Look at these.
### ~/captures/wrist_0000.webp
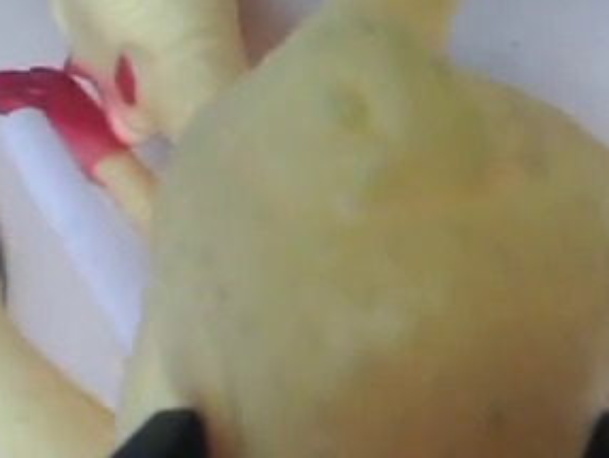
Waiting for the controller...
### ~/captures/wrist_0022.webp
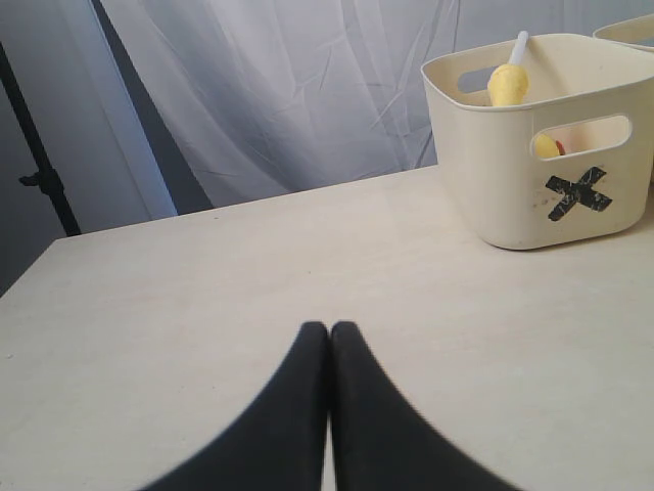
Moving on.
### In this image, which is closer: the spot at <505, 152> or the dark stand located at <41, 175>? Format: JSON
{"answer": "spot at <505, 152>"}

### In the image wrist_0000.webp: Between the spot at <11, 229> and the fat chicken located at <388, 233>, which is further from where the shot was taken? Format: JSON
{"answer": "spot at <11, 229>"}

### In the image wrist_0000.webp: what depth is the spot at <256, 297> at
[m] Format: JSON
{"answer_m": 0.097}

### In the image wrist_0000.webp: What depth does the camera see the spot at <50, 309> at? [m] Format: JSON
{"answer_m": 0.351}

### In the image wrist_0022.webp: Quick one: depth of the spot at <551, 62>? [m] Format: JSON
{"answer_m": 0.602}

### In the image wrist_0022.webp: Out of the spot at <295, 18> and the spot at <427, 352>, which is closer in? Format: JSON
{"answer": "spot at <427, 352>"}

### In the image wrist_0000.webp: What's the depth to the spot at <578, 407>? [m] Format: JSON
{"answer_m": 0.099}

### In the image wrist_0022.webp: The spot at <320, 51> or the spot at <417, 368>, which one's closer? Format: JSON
{"answer": "spot at <417, 368>"}

